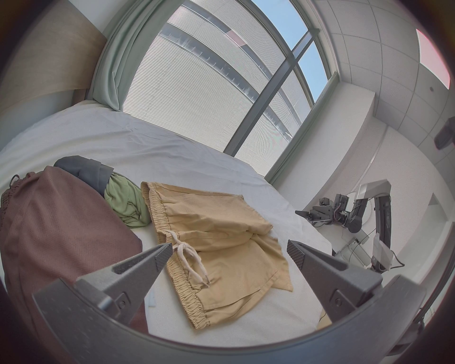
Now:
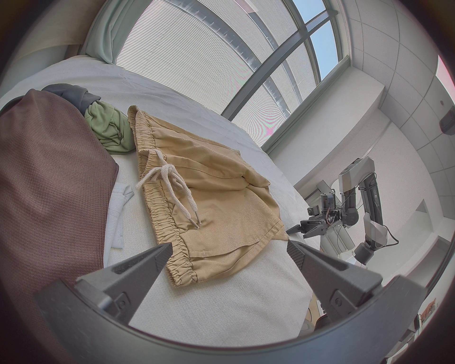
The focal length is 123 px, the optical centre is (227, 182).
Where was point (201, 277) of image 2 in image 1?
[212, 322]
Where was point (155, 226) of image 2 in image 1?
[177, 290]
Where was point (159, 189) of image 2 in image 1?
[176, 260]
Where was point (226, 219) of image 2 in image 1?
[231, 273]
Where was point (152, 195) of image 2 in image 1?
[172, 266]
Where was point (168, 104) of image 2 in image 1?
[174, 157]
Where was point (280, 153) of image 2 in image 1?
[284, 180]
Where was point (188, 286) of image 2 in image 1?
[204, 328]
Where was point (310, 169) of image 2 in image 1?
[316, 192]
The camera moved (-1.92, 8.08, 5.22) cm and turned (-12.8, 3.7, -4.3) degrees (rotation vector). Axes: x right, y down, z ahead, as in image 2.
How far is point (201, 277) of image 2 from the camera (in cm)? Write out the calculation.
Same point in image 1: (212, 322)
Lens distortion: too large to triangulate
Depth ≈ 12.0 cm
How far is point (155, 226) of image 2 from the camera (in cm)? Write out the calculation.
Same point in image 1: (177, 290)
Lens distortion: too large to triangulate
Depth ≈ 12.7 cm
